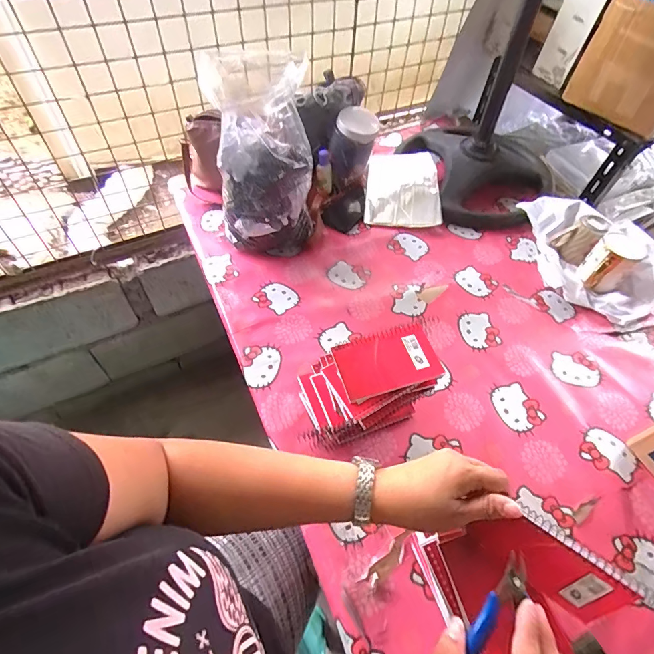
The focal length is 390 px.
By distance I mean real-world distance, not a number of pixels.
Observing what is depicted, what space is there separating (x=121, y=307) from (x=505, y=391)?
0.936 metres

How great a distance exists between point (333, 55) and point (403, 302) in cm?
64.8

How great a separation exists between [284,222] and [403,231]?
0.281m

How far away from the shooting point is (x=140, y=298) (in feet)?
3.636

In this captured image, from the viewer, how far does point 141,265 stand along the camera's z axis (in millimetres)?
1040

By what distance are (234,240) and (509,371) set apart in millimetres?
580

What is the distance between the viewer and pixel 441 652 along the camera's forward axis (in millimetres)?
292

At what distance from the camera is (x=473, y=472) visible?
35.3 centimetres

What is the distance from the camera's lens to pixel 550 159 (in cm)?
112.7

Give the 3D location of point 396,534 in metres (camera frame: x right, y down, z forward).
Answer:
(0.092, 0.276, 0.526)

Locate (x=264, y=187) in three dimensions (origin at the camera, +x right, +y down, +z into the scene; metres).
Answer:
(-0.112, -0.251, 0.704)

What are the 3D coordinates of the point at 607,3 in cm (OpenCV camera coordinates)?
(58.0, -66.9, 80.8)

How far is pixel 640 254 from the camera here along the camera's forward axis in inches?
29.13

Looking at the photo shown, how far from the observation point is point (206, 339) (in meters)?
1.296

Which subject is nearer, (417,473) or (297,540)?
(417,473)

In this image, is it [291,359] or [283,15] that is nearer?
[291,359]

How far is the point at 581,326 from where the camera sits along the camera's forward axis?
74.6 cm

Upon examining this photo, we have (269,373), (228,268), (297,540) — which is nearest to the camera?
(297,540)

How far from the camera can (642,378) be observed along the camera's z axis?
2.256 feet

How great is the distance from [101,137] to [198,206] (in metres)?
0.233

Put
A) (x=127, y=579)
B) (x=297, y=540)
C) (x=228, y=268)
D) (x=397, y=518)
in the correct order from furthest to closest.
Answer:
(x=228, y=268)
(x=297, y=540)
(x=397, y=518)
(x=127, y=579)

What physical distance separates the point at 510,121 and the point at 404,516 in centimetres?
137.7

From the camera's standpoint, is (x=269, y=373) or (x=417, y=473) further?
(x=269, y=373)
